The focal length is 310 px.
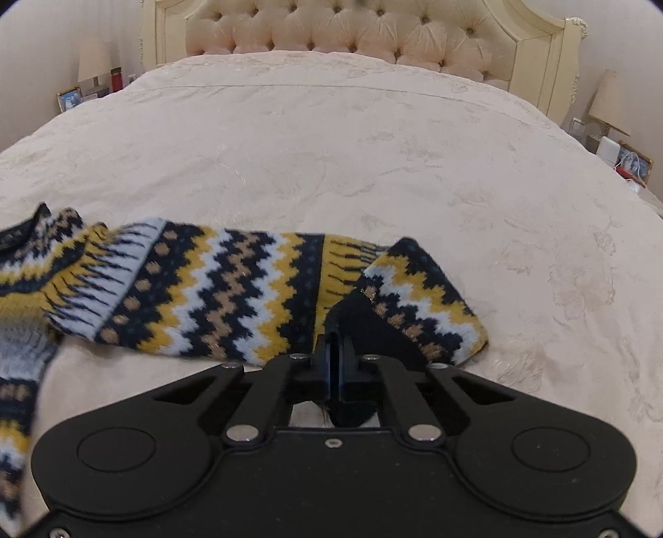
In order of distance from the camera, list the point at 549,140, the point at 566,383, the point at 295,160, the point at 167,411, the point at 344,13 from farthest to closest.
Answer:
the point at 344,13, the point at 549,140, the point at 295,160, the point at 566,383, the point at 167,411

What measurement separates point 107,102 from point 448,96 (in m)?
0.909

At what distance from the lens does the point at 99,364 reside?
0.133 m

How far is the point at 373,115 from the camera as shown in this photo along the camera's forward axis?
0.461m

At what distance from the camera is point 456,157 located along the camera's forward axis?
0.365 meters

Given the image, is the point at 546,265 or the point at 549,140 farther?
the point at 549,140

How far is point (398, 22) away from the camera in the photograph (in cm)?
69.6

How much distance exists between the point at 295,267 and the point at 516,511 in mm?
183

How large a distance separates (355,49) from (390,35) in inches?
4.97

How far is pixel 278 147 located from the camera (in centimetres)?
35.5

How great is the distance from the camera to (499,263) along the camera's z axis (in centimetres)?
21.9

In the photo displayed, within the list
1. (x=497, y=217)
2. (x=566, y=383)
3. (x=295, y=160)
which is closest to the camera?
(x=566, y=383)

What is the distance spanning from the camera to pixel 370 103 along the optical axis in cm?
50.5

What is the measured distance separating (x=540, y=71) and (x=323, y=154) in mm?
893

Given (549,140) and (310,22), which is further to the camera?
(310,22)

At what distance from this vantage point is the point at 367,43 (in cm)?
76.9

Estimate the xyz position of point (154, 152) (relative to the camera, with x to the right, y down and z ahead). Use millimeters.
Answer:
(-247, -169, 343)

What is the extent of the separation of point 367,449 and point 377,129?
1.460 ft

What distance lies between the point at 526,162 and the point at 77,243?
0.566 metres

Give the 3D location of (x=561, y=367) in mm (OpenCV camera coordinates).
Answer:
(138, 55, 148)

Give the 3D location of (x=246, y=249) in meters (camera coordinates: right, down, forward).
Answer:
(-0.063, -0.019, 0.211)

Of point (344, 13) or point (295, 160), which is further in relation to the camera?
point (344, 13)

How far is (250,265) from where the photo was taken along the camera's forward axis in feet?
0.658
